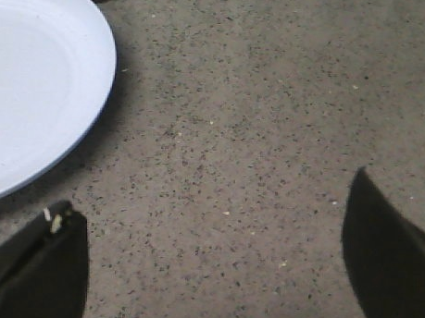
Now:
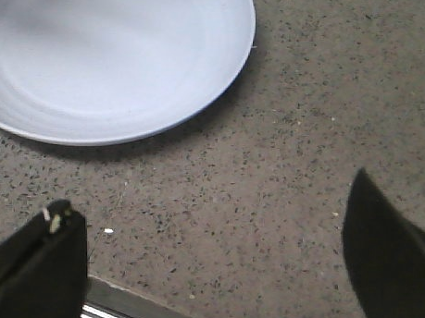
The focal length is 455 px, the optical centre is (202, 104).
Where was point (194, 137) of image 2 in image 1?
[78, 174]
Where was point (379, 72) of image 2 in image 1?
[247, 68]
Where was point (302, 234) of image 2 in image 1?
[198, 241]
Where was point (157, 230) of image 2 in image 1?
hidden
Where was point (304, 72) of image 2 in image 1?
[177, 84]
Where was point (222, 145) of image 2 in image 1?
[107, 175]
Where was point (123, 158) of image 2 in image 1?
[5, 214]
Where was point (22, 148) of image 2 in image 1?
out of view
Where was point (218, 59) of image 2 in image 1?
[87, 91]
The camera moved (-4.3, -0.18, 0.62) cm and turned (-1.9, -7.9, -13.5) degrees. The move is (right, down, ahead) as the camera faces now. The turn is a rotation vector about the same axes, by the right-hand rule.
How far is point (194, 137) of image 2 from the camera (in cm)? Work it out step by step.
In image 1: (78, 174)
Lens distortion: small
Without the rotation = (78, 174) rotated by (1.9, 7.9, 13.5) degrees = (133, 134)
Shift in x = 133 - 194 = -61 px
Pixels from centre = 133 - 202 = -69 px
Depth = (focal length × move right - pixels from centre × move ahead) / shift = (455 × (-4.3) - (-69) × 0.62) / (-61) = (-1956.5 - (-42.78)) / (-61) = -1913.72 / (-61) = 31.4 cm
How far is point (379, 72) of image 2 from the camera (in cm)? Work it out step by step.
In image 1: (247, 68)
Lens distortion: small
Without the rotation = (247, 68) rotated by (1.9, 7.9, 13.5) degrees = (321, 71)
Shift in x = 321 - 379 = -58 px
Pixels from centre = 321 - 202 = 119 px
Depth = (focal length × move right - pixels from centre × move ahead) / shift = (455 × (-4.3) - 119 × 0.62) / (-58) = (-1956.5 - 73.78) / (-58) = -2030.28 / (-58) = 35.0 cm
